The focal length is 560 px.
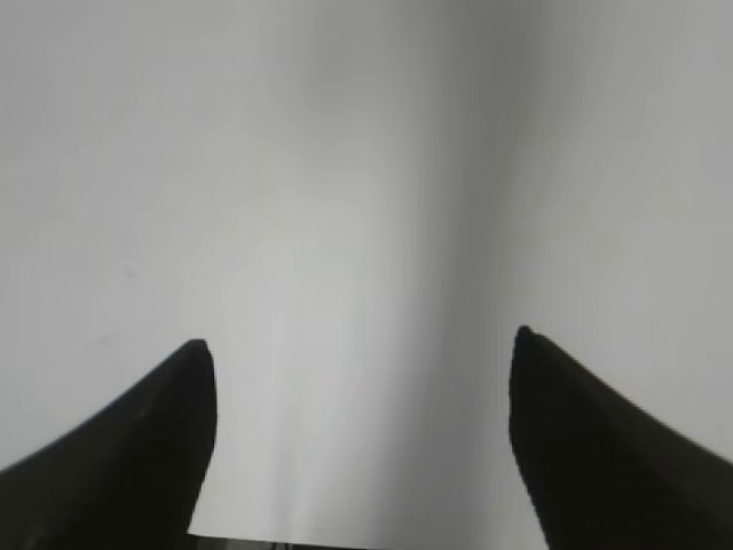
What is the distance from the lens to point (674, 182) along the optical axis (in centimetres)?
28.6

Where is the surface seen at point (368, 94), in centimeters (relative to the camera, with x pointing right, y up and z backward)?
(0.0, 7.7, -27.4)

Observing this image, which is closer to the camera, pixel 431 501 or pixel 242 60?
pixel 242 60

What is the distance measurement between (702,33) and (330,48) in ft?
0.583

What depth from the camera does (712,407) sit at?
1.036ft

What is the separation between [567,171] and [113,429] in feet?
0.828

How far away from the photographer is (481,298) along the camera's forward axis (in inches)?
11.77

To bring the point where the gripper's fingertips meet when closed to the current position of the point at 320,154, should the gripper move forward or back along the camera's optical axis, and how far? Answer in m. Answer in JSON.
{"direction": "forward", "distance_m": 0.159}

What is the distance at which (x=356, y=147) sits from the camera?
280 millimetres

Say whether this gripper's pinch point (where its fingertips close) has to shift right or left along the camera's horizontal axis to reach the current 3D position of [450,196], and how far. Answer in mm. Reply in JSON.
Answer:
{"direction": "right", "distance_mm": 43}

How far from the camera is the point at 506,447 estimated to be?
0.320 m

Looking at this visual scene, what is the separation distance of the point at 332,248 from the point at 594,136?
0.467ft

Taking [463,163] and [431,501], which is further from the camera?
[431,501]

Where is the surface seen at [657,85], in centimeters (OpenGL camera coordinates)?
(14.0, 8.2, -27.5)

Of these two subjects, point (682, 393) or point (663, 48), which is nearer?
point (663, 48)

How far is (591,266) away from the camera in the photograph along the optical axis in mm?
296

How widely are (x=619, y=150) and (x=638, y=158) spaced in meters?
0.011

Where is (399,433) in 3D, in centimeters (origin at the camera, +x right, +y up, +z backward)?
(1.7, -10.1, -31.7)

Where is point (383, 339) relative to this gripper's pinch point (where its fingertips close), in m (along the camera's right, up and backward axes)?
(0.009, -0.021, -0.183)

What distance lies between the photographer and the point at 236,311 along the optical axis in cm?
29.9

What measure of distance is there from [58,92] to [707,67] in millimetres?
312

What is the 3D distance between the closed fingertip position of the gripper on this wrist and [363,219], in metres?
0.172

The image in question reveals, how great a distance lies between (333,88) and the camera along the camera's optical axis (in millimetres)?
273

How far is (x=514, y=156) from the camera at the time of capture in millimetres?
282

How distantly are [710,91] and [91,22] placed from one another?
29.8 cm
